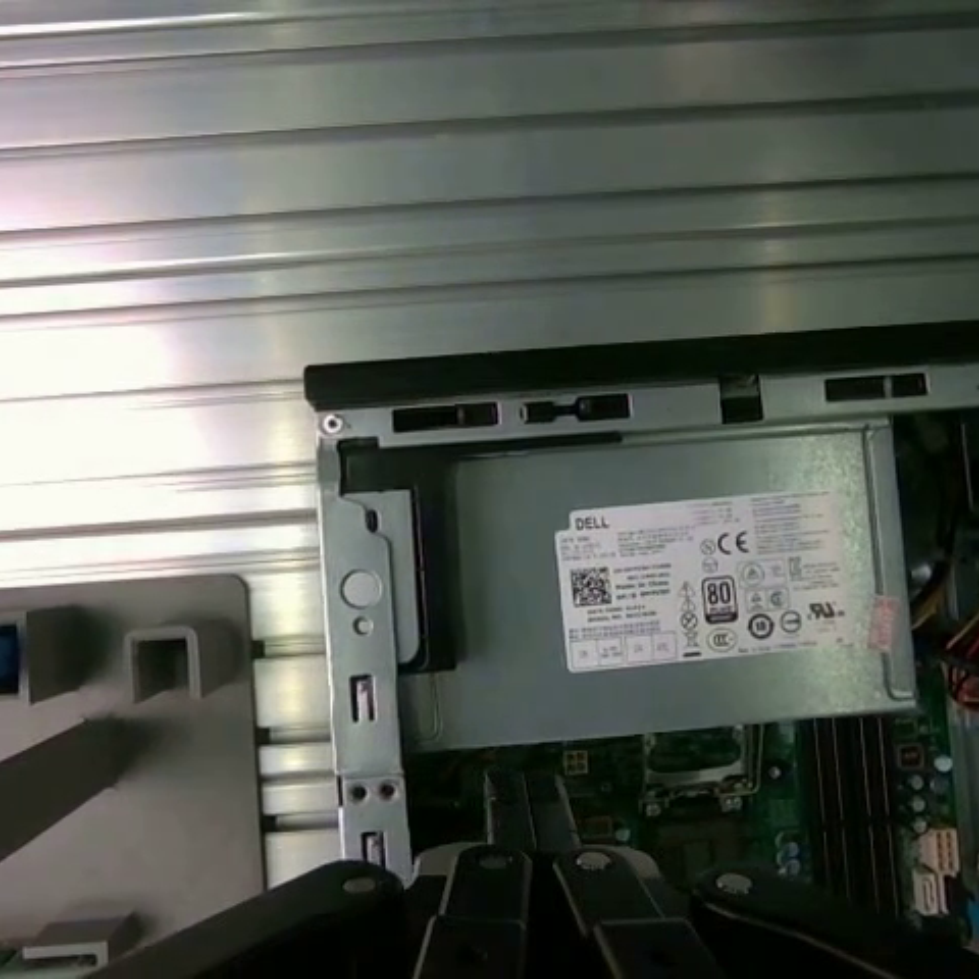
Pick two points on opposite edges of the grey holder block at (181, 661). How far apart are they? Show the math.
True size ≈ 4.6 cm
Edge pixels: (128, 666), (233, 658)
Size in the image = √((233 - 128)² + (666 - 658)²) = 105 px
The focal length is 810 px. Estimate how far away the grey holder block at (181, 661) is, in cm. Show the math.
Distance from the camera = focal length × true size / size in the image = 810 × 4.6 / 105 = 35.5 cm
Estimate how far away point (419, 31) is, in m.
0.385
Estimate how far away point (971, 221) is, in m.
0.387
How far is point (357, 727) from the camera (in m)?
0.197
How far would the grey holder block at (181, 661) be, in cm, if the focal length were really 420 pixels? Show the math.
Distance from the camera = focal length × true size / size in the image = 420 × 4.6 / 105 = 18.4 cm
